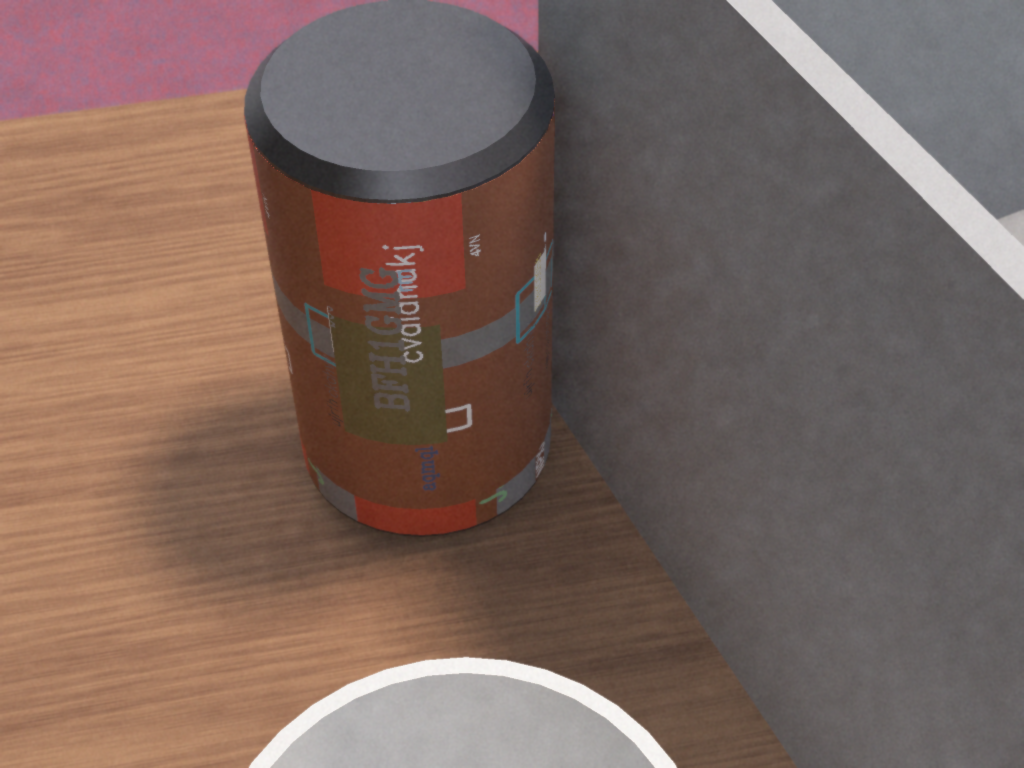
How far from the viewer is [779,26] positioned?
264 mm

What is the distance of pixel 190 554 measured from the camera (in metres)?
0.401

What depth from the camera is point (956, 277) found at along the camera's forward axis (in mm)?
234

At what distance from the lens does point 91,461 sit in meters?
0.422

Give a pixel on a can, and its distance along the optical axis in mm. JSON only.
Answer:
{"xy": [411, 257], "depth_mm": 326}

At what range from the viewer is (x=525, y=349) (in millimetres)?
366

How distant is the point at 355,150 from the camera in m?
0.317

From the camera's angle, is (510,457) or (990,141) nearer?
(510,457)

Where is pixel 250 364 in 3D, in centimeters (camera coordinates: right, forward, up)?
(-7.4, 44.4, 0.5)

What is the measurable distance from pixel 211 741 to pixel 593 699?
0.134m

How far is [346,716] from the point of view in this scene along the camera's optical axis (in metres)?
0.269

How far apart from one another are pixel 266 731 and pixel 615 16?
18.1cm

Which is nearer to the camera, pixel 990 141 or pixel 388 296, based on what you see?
pixel 388 296

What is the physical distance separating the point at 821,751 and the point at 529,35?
66.62 inches

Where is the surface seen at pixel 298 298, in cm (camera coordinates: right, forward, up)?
(-4.7, 34.9, 1.9)

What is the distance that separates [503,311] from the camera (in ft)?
1.145

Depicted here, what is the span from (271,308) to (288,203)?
136 mm

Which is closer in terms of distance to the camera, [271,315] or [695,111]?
[695,111]
